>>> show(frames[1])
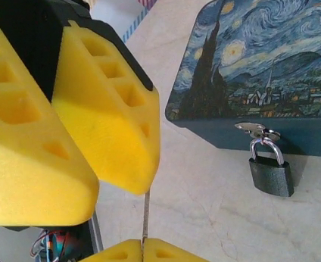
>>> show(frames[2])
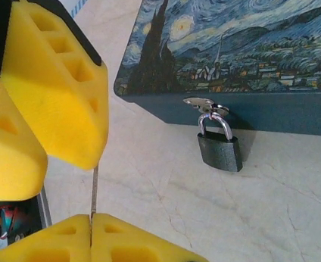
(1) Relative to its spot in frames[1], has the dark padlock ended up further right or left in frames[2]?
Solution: left
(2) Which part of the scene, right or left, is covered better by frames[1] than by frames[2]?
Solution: left
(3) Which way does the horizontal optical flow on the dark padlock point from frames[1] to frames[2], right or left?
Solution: left
